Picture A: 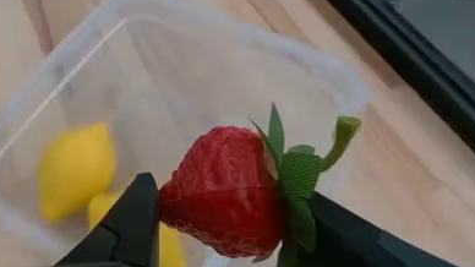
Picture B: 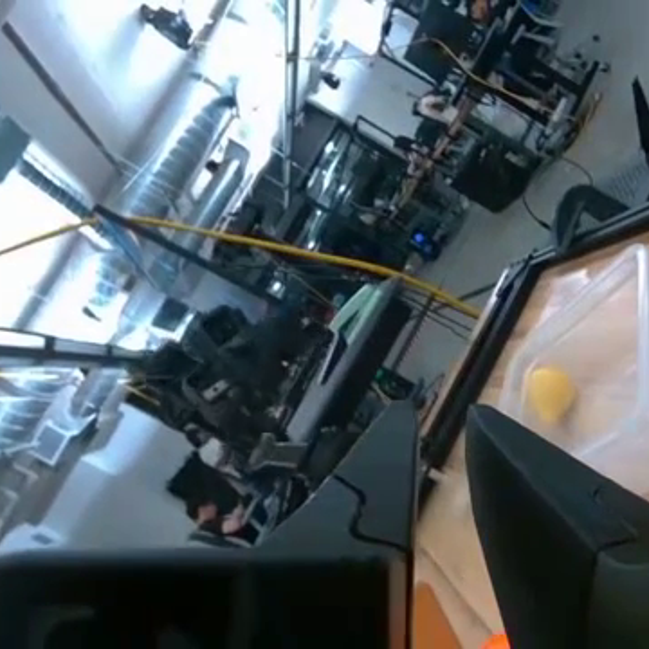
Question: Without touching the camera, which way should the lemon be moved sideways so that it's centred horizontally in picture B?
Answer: left

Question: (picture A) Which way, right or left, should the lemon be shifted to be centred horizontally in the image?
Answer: right

